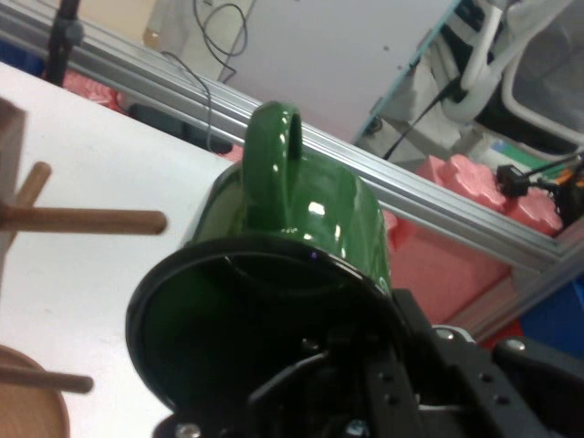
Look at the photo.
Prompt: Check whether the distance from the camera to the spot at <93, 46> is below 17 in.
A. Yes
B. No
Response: B

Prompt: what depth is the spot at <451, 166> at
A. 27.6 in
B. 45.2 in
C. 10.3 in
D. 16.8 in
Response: B

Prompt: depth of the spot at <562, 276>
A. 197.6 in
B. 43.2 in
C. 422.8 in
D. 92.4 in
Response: B

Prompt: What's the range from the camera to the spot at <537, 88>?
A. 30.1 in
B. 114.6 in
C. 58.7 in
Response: C

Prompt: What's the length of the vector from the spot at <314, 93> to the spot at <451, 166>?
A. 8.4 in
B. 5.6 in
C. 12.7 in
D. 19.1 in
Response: C

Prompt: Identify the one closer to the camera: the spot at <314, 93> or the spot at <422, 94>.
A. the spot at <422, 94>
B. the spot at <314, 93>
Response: B

